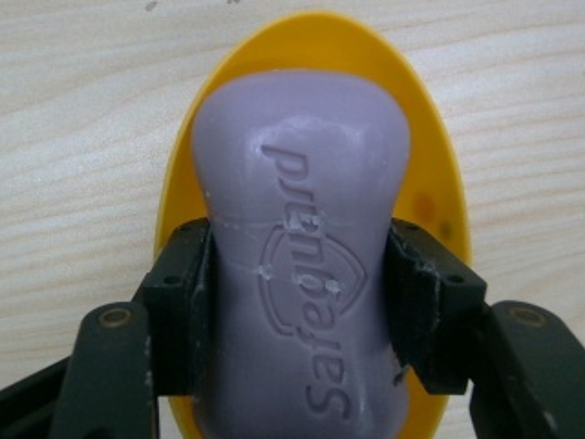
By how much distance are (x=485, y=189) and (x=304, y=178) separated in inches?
4.29

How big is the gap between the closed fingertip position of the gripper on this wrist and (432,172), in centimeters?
7.4

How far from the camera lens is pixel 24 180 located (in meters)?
0.138

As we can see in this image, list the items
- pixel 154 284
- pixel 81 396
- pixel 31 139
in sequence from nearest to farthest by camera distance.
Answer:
1. pixel 81 396
2. pixel 154 284
3. pixel 31 139

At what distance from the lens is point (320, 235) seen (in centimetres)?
8.1

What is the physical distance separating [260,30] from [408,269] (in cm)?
10.7

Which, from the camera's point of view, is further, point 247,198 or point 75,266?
point 75,266

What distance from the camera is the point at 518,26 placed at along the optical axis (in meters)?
0.163

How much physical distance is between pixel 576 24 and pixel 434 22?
5.8cm

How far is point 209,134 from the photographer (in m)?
0.082

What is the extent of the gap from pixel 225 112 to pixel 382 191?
3.7cm

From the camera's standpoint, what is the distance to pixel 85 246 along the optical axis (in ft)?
0.460

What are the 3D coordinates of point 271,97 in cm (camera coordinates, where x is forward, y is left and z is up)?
(8.2, 0.4, 2.5)

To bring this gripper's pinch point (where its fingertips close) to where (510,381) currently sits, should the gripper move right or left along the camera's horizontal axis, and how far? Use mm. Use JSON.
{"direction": "right", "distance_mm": 30}

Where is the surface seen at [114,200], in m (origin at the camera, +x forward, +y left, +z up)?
(0.142, 0.066, 0.007)

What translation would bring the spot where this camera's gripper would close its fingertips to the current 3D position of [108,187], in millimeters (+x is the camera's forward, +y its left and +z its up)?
(28, 69, 19)

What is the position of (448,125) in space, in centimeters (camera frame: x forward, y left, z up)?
(15.8, -6.0, 3.7)

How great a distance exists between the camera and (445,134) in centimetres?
15.8

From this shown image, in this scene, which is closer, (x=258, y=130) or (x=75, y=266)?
(x=258, y=130)

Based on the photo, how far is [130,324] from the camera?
0.213ft

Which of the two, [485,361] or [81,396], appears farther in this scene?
[485,361]

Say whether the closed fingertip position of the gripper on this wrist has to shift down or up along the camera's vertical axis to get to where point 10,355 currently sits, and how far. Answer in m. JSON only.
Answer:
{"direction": "down", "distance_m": 0.042}

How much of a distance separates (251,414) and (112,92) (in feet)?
0.399

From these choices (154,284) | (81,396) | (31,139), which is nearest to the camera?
(81,396)

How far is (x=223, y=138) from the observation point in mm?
80

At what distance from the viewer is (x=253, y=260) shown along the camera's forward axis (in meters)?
0.082

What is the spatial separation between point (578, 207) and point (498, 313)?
12.4 centimetres
